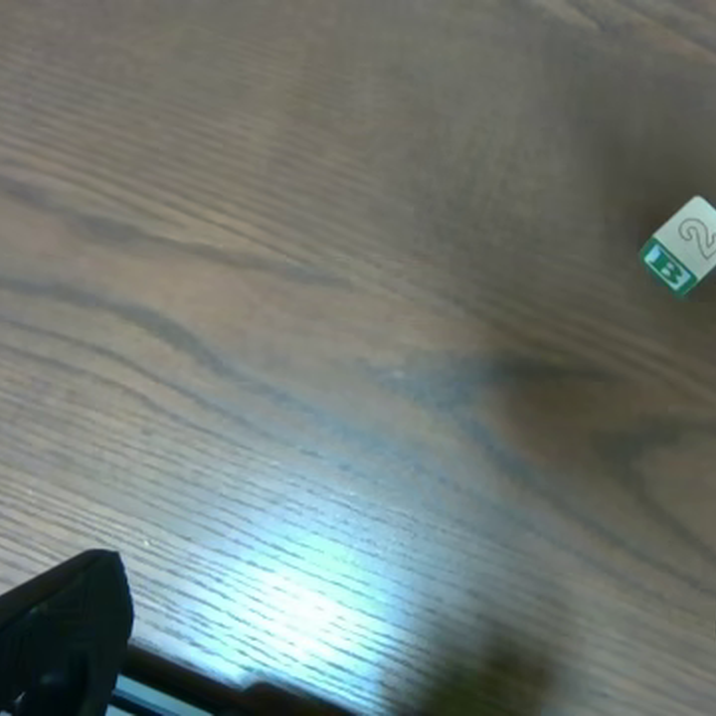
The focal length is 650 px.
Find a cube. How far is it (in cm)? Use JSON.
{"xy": [695, 241], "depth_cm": 29.6}
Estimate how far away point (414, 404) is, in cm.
32.0
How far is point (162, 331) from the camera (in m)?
0.335
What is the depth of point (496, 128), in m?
0.344
